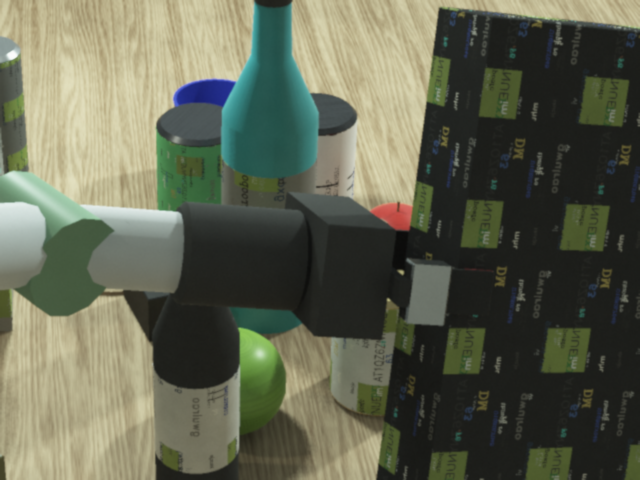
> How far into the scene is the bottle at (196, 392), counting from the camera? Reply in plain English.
Looks like 1111mm.
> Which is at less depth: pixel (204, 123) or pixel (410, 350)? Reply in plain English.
Pixel (410, 350), I think.
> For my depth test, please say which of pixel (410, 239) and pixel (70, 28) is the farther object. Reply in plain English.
The farther one is pixel (70, 28).
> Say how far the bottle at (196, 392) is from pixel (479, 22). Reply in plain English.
Best guess: 386mm.
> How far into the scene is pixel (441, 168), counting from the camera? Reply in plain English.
It's 864mm away.
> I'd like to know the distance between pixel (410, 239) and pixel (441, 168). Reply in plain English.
Somewhere around 48mm.
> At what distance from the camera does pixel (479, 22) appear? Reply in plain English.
I'd estimate 835mm.
